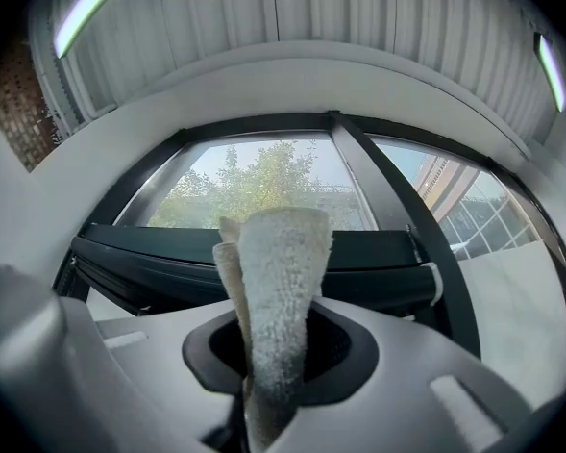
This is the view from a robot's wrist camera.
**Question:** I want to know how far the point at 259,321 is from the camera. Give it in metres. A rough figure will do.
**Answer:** 0.08 m.

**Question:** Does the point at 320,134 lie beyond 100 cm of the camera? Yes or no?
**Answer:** No.

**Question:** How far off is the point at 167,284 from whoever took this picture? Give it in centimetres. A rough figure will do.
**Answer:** 13 cm.

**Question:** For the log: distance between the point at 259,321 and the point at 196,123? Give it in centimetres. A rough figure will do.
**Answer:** 116 cm.

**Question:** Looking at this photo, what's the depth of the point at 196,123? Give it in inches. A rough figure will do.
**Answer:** 30 in.

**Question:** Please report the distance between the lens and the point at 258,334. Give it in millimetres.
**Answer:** 74 mm.

